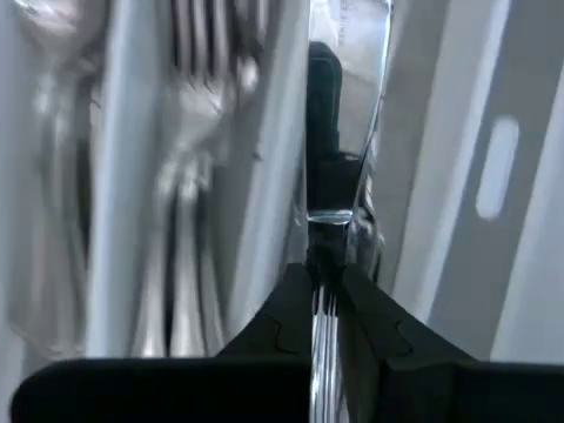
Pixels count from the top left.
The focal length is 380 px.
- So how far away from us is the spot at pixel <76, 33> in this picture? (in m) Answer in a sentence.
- The spot at pixel <76, 33> appears at a camera distance of 0.134 m.
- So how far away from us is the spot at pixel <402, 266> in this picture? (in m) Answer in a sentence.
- The spot at pixel <402, 266> appears at a camera distance of 0.157 m.
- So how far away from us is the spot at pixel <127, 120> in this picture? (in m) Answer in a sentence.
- The spot at pixel <127, 120> appears at a camera distance of 0.136 m.
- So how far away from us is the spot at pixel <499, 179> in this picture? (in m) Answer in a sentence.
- The spot at pixel <499, 179> appears at a camera distance of 0.156 m.
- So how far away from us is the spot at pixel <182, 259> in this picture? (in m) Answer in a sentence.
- The spot at pixel <182, 259> appears at a camera distance of 0.155 m.
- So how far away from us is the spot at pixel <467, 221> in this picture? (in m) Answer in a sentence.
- The spot at pixel <467, 221> appears at a camera distance of 0.158 m.
